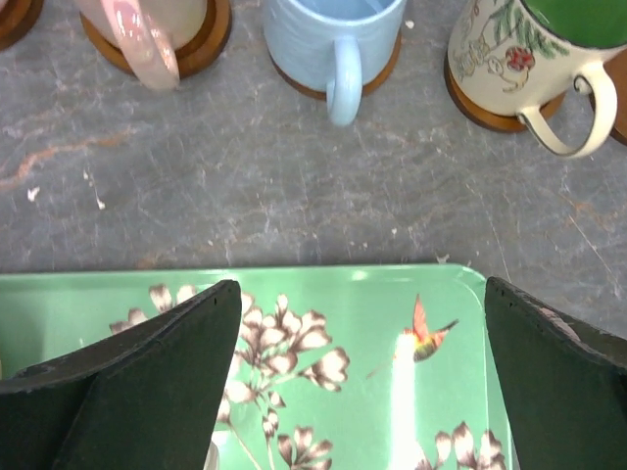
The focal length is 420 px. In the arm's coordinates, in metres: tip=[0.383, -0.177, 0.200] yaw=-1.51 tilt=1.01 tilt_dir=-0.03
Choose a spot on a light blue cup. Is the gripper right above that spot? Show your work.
Light blue cup: at (332, 36)
Going straight down, the gripper lands at: (331, 289)
Offset right in the image ~ -0.005 m
Offset up in the image ~ 0.154 m
Image right, in the arm's axes = (cos(yaw), sin(yaw)) = (cos(-1.51), sin(-1.51)) = (0.061, -0.998)
Image up, in the arm's axes = (-sin(yaw), cos(yaw)) = (0.998, 0.061)
Move = offset right * image right + offset up * image up = -0.005 * (0.061, -0.998) + 0.154 * (0.998, 0.061) = (0.153, 0.014) m
Goal = tip + move = (0.383, -0.177) + (0.153, 0.014) = (0.536, -0.163) m
Length of the move = sqrt(0.153**2 + 0.014**2) = 0.154 m
Lined up (within 0.02 m)? 0.154 >= 0.02, so no
